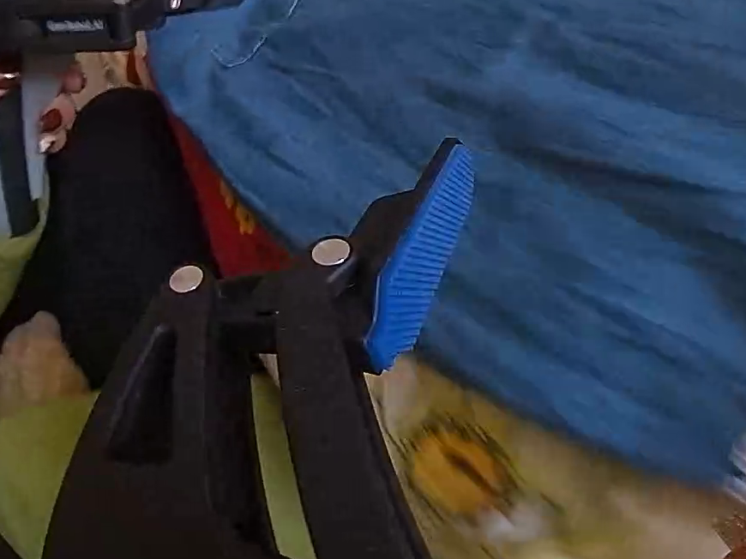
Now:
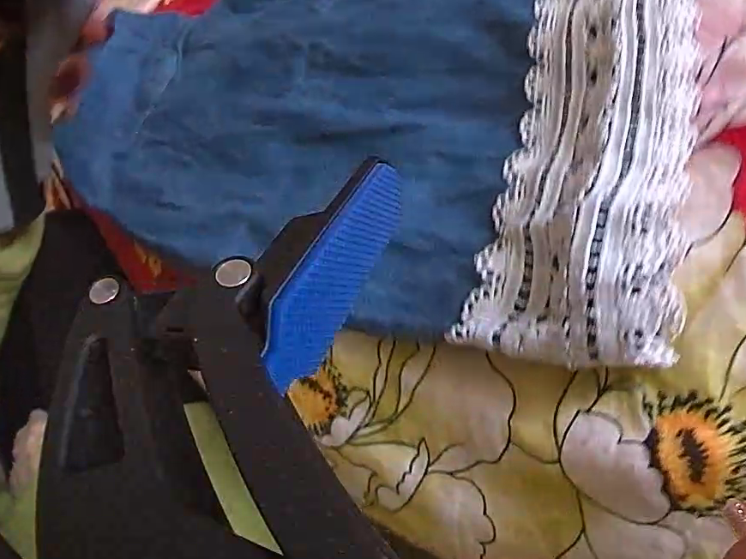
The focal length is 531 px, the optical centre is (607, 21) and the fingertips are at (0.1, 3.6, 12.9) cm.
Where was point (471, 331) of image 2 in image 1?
out of view
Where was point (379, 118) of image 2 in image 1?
[634, 156]
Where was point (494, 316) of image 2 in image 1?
out of view
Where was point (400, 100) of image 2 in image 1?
[668, 142]
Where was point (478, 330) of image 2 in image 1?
out of view
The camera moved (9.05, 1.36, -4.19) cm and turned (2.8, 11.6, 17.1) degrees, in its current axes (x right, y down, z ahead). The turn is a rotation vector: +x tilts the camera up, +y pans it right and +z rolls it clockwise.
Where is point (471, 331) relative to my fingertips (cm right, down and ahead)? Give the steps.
Same point in image 1: out of view, so can't triangulate
Depth ≈ 13.3 cm
Right of the camera ≈ -4.0 cm
Down from the camera ≈ 9.1 cm
Offset = (right, down, depth) - fingertips = (-4.0, 9.1, 13.3) - (0.1, 3.6, 12.9) = (-4.1, 5.5, 0.4) cm
Is that point where the fingertips would close? no
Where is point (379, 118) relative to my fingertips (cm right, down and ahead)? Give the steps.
Same point in image 1: (634, 156)
Lens distortion: too large to triangulate
Depth ≈ 21.6 cm
Right of the camera ≈ -10.1 cm
Down from the camera ≈ 4.3 cm
Offset = (right, down, depth) - fingertips = (-10.1, 4.3, 21.6) - (0.1, 3.6, 12.9) = (-10.2, 0.7, 8.7) cm
Is that point where the fingertips would close? no
